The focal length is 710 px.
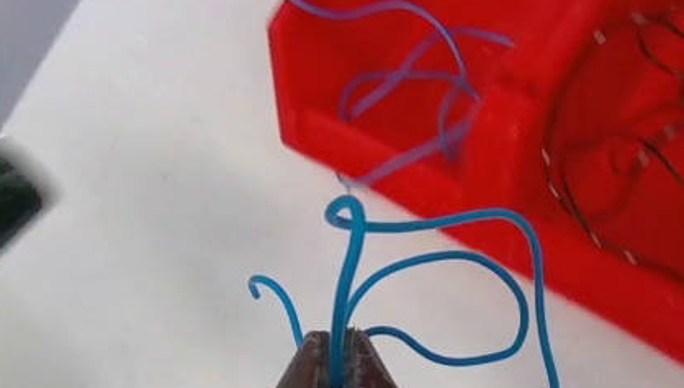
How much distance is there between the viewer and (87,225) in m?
0.449

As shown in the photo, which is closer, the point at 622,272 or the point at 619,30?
the point at 622,272

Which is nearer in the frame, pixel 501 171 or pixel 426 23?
pixel 501 171

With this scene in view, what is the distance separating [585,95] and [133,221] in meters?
0.274

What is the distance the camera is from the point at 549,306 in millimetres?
298

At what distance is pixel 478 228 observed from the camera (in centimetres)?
28.0

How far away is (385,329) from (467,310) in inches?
1.57

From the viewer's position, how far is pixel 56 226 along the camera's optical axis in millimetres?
461

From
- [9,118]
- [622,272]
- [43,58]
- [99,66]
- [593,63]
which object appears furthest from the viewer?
[43,58]

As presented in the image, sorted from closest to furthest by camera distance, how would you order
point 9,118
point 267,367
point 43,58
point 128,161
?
point 267,367
point 128,161
point 9,118
point 43,58

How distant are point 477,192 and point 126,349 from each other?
0.237m

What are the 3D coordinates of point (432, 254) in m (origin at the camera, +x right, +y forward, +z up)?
(0.042, 0.328, -0.029)

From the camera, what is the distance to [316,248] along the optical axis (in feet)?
1.187

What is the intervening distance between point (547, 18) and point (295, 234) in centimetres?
17.3

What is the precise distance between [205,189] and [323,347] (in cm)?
29.6

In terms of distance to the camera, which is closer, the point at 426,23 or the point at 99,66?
the point at 426,23

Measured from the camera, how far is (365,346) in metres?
0.128

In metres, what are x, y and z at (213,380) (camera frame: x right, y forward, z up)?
(-0.068, 0.365, -0.098)

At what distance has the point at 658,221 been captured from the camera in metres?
0.283

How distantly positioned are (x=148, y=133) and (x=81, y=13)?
5.31 inches

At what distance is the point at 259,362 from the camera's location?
0.356 metres

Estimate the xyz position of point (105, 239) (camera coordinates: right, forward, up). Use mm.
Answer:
(-146, 436, -29)

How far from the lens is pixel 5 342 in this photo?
1.479 ft
